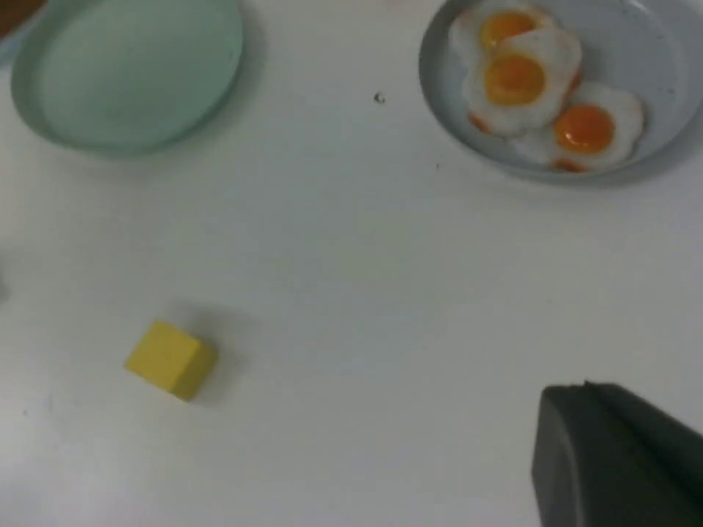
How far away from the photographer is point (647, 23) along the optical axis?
0.485 metres

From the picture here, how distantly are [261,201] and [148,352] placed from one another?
135mm

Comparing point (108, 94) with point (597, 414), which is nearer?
point (597, 414)

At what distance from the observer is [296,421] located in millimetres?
398

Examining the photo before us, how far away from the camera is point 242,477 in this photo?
388 millimetres

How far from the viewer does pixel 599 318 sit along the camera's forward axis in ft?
1.331

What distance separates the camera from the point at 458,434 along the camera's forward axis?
386 mm

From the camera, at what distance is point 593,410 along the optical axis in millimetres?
100

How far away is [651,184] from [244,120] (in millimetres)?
282

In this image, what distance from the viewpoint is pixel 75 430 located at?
0.408 metres

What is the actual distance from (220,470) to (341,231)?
0.561 ft

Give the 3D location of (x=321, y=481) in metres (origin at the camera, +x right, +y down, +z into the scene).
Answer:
(-0.018, 0.127, 0.383)

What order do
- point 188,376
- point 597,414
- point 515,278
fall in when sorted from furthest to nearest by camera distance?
point 515,278 → point 188,376 → point 597,414

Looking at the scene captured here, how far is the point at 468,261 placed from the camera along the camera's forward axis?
16.88 inches

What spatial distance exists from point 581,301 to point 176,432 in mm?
260

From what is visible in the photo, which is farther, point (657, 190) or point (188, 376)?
point (657, 190)

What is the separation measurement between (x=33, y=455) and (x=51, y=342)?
7.3 cm

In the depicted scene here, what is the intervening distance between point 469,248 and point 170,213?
0.209 metres

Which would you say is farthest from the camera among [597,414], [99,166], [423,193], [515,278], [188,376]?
[99,166]

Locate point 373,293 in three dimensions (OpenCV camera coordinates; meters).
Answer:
(0.014, 0.020, 0.426)

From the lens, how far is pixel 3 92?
0.533 m

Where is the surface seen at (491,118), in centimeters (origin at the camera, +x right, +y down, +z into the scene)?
(9.4, -9.7, 45.6)

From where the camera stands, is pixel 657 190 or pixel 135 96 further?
pixel 135 96
